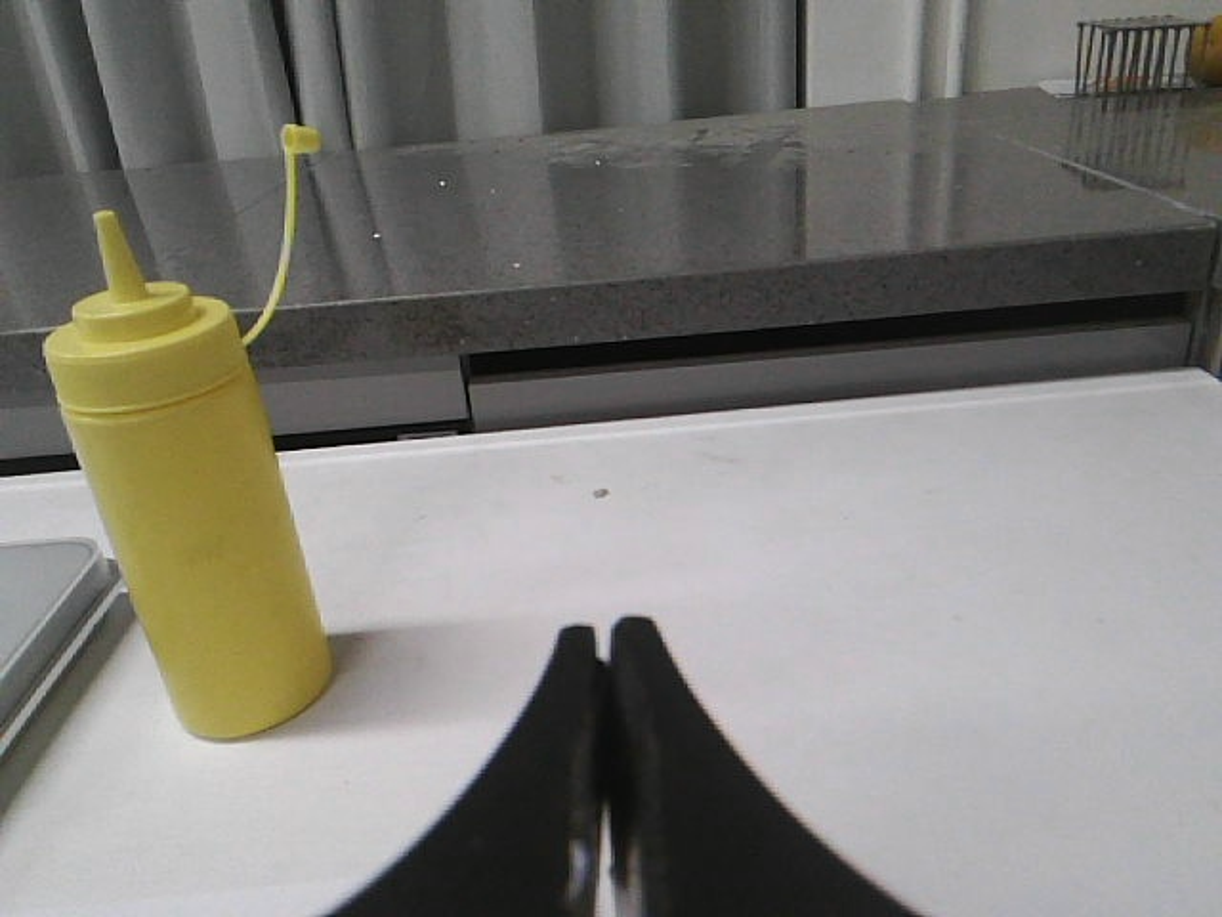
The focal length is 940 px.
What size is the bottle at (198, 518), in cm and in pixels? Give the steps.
Physical size ≈ 19.8 cm
Opposite edges: (98, 215), (268, 726)
Size in the image = sqrt((268 - 98)^2 + (726 - 215)^2) = 539 px
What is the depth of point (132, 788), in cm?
35.4
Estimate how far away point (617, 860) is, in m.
0.097
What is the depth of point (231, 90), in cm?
110.1
